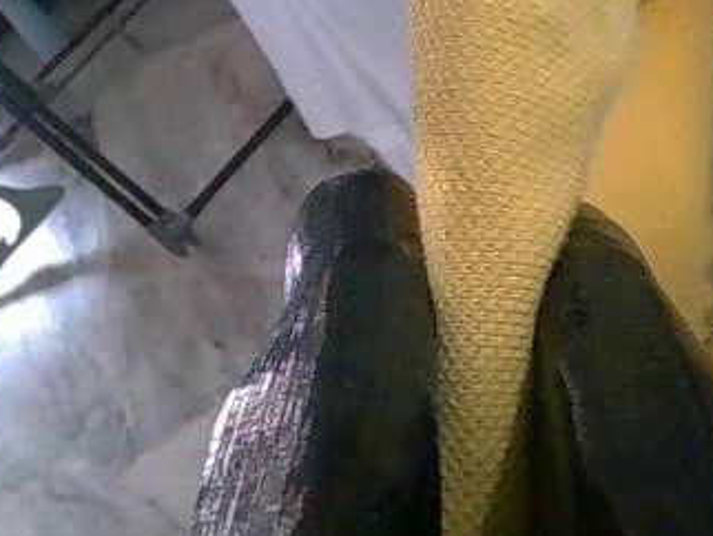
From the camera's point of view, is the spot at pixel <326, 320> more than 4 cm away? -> yes
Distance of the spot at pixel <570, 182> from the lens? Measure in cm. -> 6.9 cm or so.
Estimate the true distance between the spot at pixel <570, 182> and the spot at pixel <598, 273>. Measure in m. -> My estimate is 0.008 m.
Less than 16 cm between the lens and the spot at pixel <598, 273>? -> yes
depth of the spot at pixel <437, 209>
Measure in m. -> 0.068 m or so.
